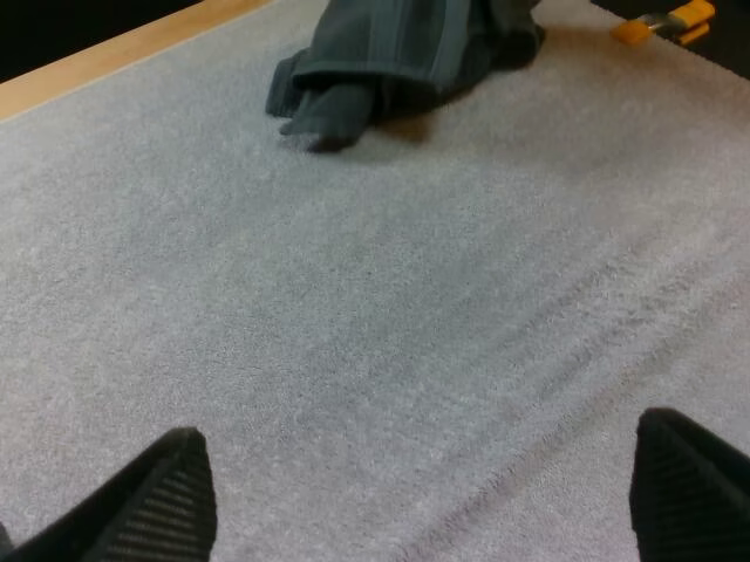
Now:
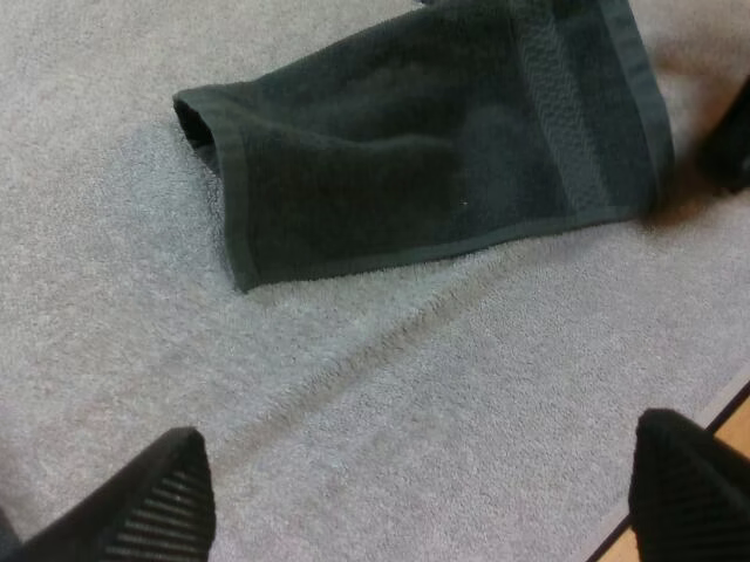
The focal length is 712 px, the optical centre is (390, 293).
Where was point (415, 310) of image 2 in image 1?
[476, 488]
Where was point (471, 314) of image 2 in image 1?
[532, 488]
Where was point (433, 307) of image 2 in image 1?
[493, 483]
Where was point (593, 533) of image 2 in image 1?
out of view
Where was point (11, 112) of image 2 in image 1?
[98, 324]
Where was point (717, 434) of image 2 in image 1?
out of view
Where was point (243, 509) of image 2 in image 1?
out of view
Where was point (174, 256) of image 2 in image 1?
[244, 448]
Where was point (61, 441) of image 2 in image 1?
out of view
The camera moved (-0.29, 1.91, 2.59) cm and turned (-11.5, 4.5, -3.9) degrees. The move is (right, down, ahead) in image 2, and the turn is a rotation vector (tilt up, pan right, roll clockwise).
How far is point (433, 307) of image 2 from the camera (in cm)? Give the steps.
Same point in image 1: (493, 483)
Lens distortion: small
Without the rotation = (493, 483) rotated by (11.5, -4.5, 3.9) degrees = (426, 339)
Disparity in y = 339 − 307 = 32 px
Pixels from centre = 339 − 293 = 46 px
Depth = (focal length × move down − pixels from centre × move ahead) / disparity = (712 × 1.91 − 46 × 2.59) / 32 = (1359.92 − 119.14) / 32 = 1240.78 / 32 = 38.8 cm
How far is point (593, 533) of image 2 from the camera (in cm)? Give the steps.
Same point in image 1: out of view, so can't triangulate
Depth by eye ≈ 34.5 cm
